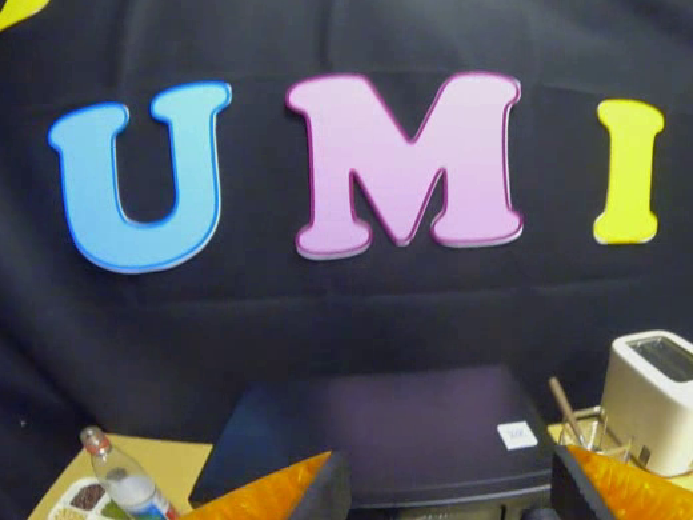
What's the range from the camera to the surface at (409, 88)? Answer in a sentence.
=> The camera is 0.631 m from the surface at (409, 88).
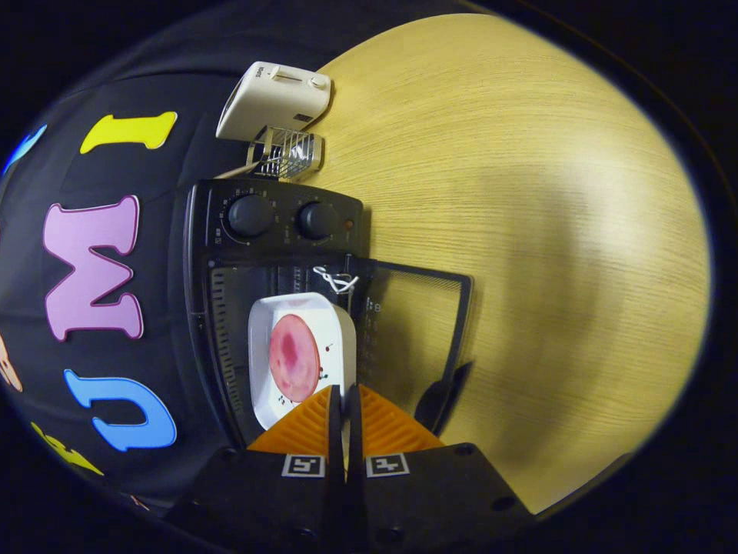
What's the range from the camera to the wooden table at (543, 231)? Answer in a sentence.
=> The camera is 0.163 m from the wooden table at (543, 231).
